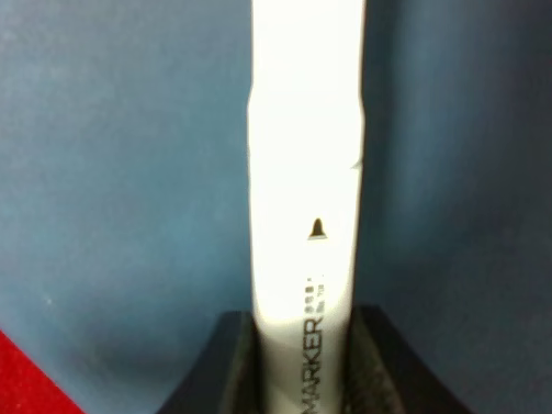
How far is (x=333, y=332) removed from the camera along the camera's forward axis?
105 mm

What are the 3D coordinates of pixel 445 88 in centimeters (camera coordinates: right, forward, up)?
(3.4, 13.5, 2.4)

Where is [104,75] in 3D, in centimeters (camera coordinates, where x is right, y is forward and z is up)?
(-3.3, 13.0, 2.6)

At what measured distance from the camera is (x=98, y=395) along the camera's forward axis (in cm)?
15.7

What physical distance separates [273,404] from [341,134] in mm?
38

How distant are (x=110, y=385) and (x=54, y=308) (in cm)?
2.4

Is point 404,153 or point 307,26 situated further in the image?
point 404,153

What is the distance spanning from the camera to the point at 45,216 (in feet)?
0.459

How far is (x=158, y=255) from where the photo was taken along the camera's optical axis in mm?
145

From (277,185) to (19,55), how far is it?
0.213ft

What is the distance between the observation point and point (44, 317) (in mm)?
149

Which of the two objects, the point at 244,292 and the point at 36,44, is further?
the point at 244,292

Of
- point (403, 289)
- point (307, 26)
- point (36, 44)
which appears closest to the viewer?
point (307, 26)

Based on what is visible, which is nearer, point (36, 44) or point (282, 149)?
point (282, 149)

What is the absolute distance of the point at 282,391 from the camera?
3.65 inches

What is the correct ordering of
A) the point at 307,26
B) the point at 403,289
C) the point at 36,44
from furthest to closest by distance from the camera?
the point at 403,289
the point at 36,44
the point at 307,26

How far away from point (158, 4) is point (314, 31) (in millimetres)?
50

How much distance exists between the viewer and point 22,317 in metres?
0.148

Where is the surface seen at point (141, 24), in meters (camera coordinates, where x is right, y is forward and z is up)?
(-0.026, 0.127, 0.035)

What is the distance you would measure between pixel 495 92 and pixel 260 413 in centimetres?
8.3

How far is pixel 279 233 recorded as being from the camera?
96 mm

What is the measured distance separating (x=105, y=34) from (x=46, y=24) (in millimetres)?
11

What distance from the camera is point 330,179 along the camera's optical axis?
0.306 feet
